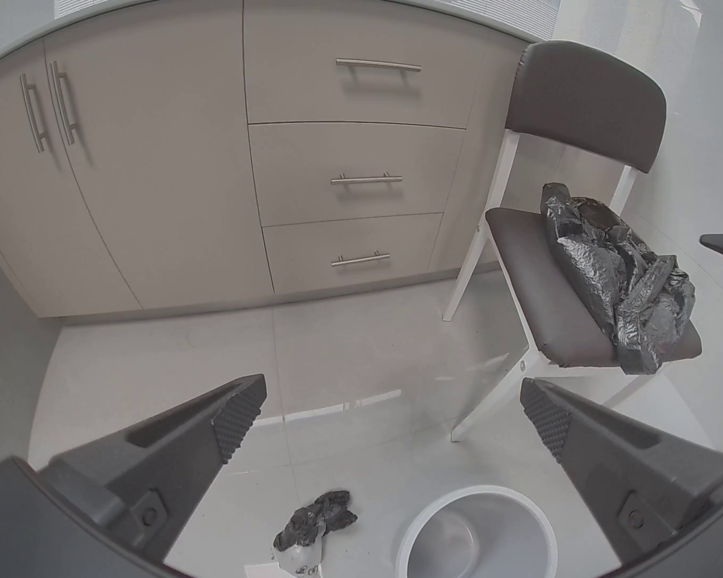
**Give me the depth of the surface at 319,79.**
~38.2 centimetres

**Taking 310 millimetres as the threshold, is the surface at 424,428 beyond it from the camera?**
Yes

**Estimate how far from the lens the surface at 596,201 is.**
~48.0 centimetres

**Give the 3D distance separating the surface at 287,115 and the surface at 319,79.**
~8.4 centimetres

